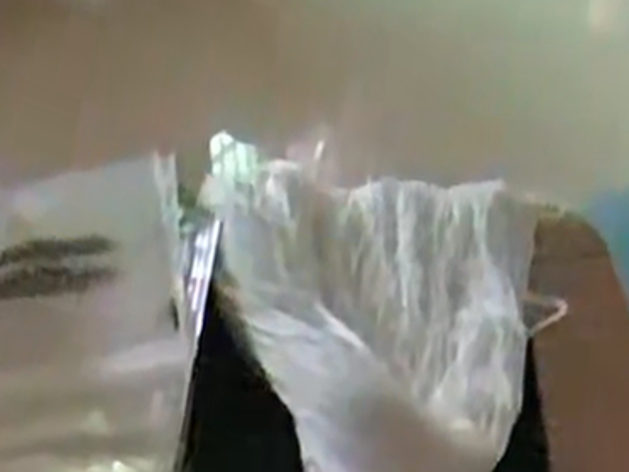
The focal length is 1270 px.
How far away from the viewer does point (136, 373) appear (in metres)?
0.53

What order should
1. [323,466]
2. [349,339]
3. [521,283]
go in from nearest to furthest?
[323,466] < [349,339] < [521,283]

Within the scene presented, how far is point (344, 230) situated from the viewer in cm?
62.1

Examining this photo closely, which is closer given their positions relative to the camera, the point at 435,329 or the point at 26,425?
the point at 26,425

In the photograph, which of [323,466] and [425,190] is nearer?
[323,466]

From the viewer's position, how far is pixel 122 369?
53.3cm

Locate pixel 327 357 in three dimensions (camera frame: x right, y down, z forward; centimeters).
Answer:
(0.5, 5.0, 51.8)

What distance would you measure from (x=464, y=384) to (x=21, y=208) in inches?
10.07

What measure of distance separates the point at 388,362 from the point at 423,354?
0.070ft

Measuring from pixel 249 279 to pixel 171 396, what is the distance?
0.279 ft

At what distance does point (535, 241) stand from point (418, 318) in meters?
0.08

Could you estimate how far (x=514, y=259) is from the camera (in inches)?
23.72

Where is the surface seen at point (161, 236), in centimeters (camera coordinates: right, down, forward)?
(-7.3, 0.0, 60.0)

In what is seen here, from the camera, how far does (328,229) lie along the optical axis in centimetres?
62.2

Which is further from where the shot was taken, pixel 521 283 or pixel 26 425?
pixel 521 283

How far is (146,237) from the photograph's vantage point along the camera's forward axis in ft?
1.98

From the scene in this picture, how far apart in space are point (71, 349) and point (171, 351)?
4.9 cm

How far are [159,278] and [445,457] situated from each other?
168 millimetres

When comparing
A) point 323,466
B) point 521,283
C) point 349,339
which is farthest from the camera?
point 521,283

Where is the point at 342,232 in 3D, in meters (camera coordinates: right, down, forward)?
(0.013, -0.001, 0.619)

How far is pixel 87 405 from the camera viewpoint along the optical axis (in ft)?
1.69

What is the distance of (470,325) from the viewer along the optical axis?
565 mm

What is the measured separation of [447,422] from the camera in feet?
1.61
